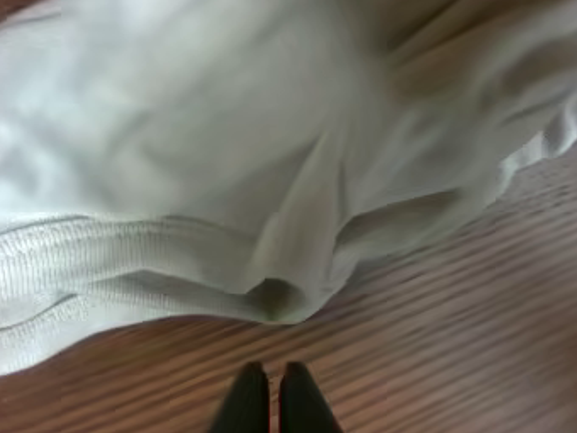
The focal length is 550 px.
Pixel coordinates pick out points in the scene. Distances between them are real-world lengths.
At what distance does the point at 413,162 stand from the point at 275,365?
7.8cm

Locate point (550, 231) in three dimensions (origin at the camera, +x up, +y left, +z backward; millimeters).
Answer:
(-6, -97, -205)

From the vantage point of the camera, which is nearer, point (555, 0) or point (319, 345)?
point (555, 0)

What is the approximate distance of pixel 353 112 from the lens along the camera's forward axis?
14.8cm

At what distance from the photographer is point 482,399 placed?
0.236 metres

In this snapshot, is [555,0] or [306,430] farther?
[555,0]

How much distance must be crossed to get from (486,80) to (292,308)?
0.289 feet

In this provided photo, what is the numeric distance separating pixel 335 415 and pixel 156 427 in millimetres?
65

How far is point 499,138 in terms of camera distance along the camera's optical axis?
6.71 inches

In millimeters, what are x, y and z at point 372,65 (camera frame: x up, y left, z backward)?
(40, -22, -145)

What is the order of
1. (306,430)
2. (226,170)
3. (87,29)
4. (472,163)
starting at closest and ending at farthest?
(306,430)
(87,29)
(226,170)
(472,163)

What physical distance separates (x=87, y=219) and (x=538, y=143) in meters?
0.141

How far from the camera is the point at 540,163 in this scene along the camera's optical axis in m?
0.187

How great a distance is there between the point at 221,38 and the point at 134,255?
5.8 cm

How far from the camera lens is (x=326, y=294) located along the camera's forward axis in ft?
0.563

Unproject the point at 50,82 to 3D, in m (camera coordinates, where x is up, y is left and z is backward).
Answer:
(0.028, 0.050, -0.114)

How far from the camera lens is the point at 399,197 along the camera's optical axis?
16.7cm

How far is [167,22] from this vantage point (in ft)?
0.387

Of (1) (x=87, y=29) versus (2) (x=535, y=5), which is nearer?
(1) (x=87, y=29)

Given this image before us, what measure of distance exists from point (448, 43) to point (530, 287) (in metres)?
0.111

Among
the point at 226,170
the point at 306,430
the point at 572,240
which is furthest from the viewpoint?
the point at 572,240

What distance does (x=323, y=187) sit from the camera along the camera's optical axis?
15.3cm

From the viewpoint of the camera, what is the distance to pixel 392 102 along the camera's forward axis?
0.494 ft
